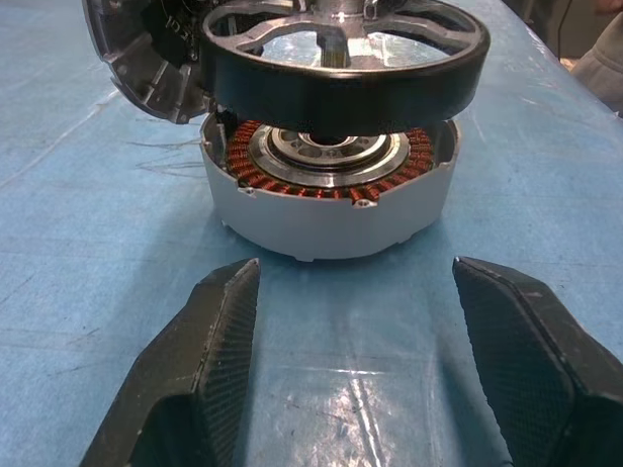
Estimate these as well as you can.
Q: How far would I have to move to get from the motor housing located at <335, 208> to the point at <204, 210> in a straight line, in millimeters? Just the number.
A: 72
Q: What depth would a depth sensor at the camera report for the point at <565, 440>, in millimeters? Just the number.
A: 61
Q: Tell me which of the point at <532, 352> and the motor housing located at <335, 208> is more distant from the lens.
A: motor housing located at <335, 208>
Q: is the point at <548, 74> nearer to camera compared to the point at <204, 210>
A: No
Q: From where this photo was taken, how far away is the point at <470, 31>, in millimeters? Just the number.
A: 105
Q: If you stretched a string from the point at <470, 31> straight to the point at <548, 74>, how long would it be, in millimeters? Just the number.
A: 210
